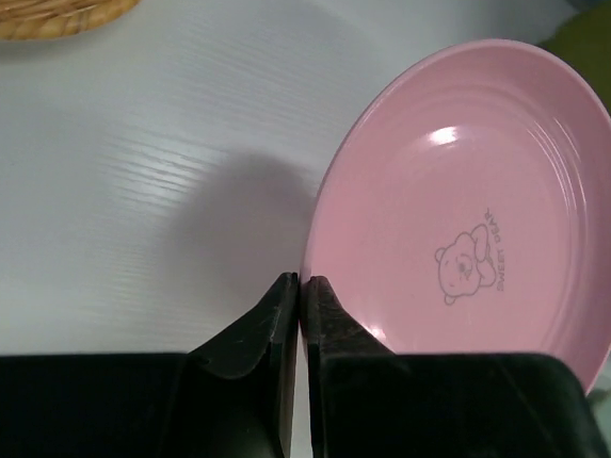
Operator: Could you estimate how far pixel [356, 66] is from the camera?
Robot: 30.5 cm
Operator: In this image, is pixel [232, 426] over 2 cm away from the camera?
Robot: Yep
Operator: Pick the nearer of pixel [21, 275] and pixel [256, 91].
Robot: Pixel [21, 275]
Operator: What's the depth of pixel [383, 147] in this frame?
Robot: 16.1 cm
